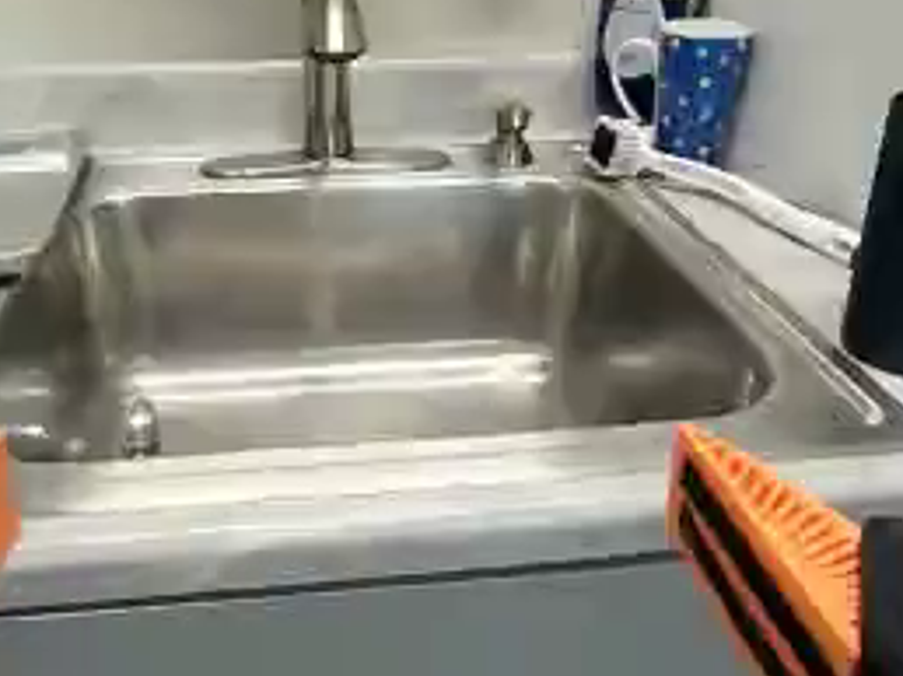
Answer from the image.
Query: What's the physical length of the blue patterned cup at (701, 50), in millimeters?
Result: Maybe 133 millimeters.
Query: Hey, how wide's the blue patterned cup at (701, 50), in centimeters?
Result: 7.9 centimeters
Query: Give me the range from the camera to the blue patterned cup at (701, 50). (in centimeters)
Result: It's about 79.1 centimeters away.
